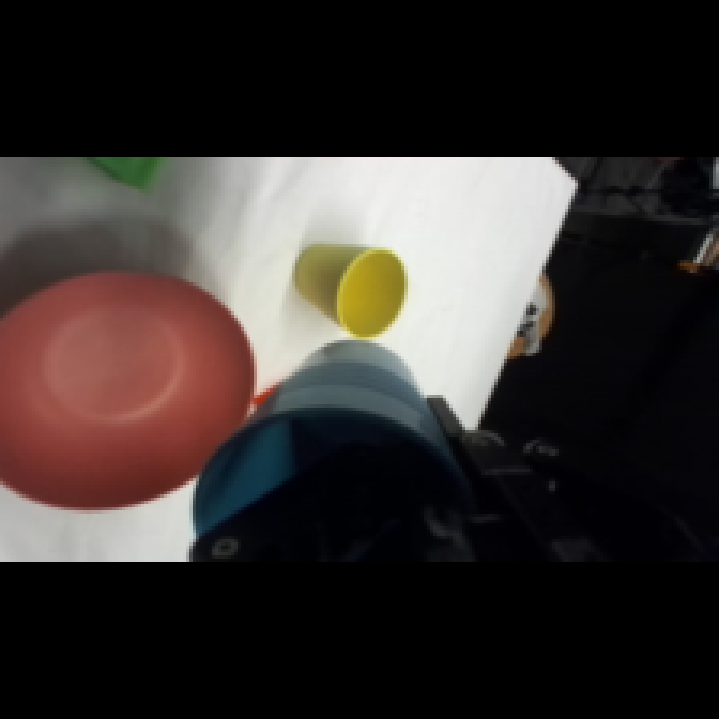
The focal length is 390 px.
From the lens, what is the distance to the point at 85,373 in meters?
0.29

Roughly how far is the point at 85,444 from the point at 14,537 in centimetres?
9.9

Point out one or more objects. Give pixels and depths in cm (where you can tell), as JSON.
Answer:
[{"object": "yellow cup", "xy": [357, 287], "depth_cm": 39.3}, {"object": "green block", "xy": [126, 168]}, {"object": "pink bowl", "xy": [113, 386], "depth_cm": 30.1}]

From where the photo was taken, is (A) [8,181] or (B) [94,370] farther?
(B) [94,370]

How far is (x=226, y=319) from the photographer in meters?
0.29

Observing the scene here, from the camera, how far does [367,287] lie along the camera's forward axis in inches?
15.17

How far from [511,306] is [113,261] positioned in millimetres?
571

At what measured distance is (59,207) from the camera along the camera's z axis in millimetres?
246

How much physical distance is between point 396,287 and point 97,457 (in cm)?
28.1

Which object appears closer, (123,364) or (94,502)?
(94,502)

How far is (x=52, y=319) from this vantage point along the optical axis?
255 millimetres

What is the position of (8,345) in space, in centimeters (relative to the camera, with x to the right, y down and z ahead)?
(-21.2, -1.2, 23.3)

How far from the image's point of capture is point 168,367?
32.1cm

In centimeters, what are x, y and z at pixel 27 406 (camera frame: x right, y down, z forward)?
(-22.6, 2.8, 26.3)

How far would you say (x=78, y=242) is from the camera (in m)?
0.26

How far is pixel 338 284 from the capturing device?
309mm

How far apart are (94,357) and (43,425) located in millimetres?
56

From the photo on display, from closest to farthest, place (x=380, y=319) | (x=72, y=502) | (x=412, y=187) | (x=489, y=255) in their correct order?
(x=72, y=502), (x=380, y=319), (x=412, y=187), (x=489, y=255)
